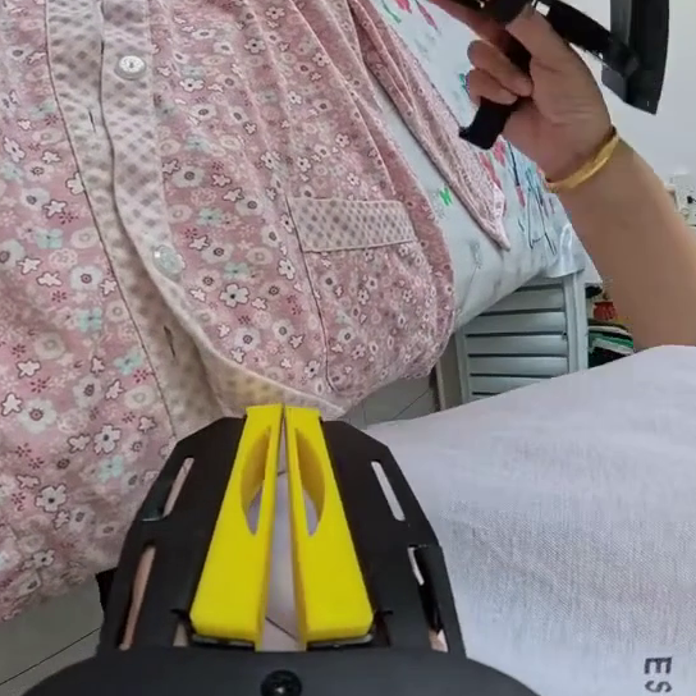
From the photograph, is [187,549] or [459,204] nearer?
[187,549]

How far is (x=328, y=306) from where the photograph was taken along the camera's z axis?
220 mm

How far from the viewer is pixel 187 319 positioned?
0.147 m

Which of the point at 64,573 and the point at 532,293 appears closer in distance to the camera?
the point at 64,573

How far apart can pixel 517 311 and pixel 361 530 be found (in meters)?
1.592

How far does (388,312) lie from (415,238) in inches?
3.38

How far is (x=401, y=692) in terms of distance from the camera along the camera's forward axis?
3.9cm

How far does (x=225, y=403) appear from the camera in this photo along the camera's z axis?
6.54 inches

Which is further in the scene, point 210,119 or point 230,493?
point 210,119

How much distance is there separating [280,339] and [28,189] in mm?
139

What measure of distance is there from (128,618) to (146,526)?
0.022 m

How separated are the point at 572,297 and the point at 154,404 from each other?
5.034 ft

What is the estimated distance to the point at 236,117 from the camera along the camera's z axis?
0.576 ft

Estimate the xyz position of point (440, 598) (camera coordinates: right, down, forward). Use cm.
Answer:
(2.1, 5.0, 6.2)

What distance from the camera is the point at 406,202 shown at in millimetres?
310

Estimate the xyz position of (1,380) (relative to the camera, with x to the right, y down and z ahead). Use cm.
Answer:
(-12.5, 0.6, 9.2)

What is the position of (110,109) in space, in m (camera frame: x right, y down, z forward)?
(-0.104, -0.118, 0.127)

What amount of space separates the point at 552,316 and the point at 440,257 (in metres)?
1.289

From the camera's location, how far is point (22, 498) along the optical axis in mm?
92

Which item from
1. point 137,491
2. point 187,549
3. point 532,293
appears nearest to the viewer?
point 187,549

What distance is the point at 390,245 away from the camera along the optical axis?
28.3cm

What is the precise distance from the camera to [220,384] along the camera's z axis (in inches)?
6.36

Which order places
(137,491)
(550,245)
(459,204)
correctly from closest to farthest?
(137,491) < (459,204) < (550,245)
